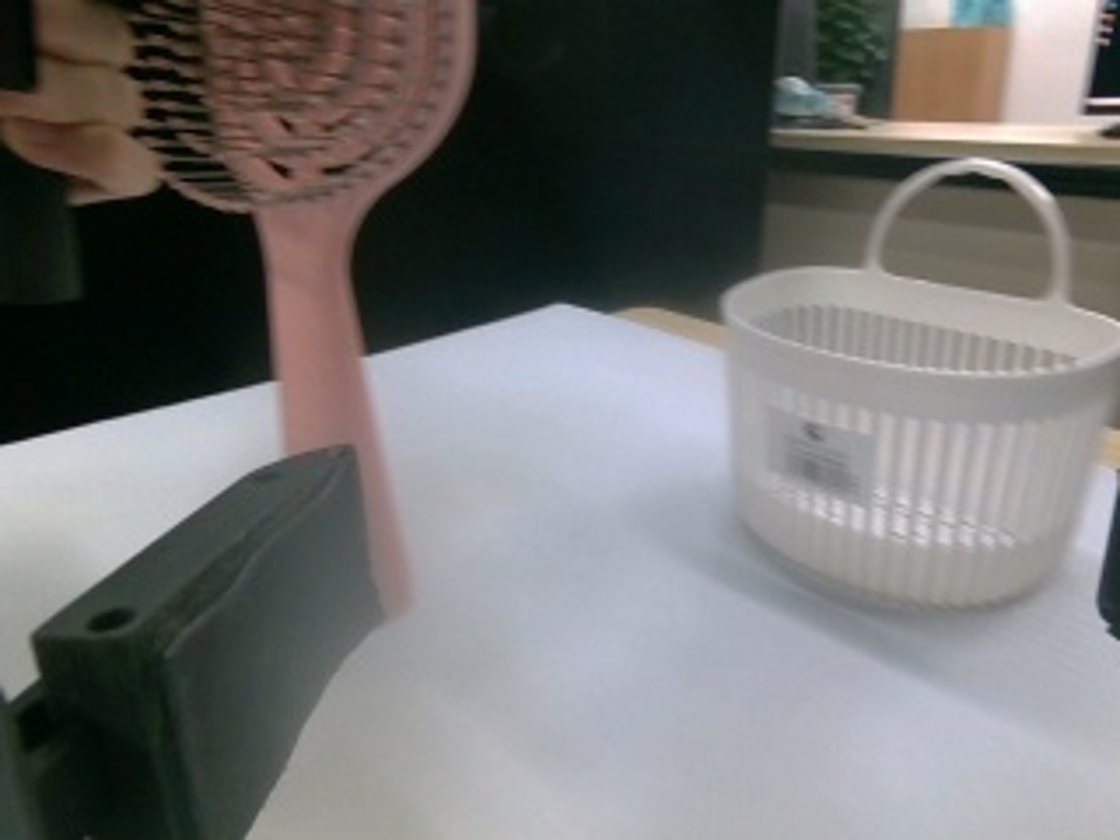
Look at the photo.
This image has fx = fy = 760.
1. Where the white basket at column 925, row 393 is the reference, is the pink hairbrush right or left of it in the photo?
left
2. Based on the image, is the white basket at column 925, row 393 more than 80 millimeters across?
Yes
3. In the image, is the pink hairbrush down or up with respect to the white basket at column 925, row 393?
up
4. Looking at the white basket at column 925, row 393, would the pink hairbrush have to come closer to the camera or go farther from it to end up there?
farther
